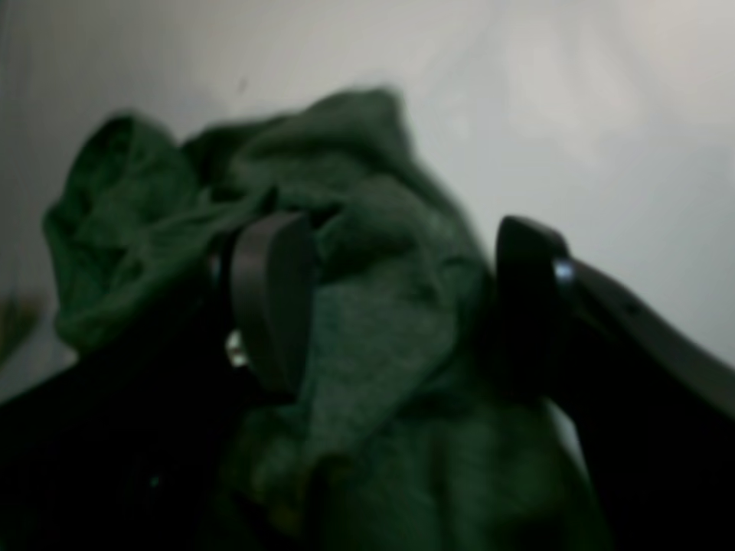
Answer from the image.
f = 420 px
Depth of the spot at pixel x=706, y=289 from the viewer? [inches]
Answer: Somewhere near 4.1 inches.
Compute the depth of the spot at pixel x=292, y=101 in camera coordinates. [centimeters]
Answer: 19.8 centimeters from the camera.
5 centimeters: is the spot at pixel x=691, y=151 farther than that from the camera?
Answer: Yes
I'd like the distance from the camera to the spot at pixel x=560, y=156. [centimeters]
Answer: Roughly 12.9 centimeters from the viewpoint.
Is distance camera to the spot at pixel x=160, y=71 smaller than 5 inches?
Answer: No
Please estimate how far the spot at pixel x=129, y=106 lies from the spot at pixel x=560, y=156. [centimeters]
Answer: It's about 27.3 centimeters.
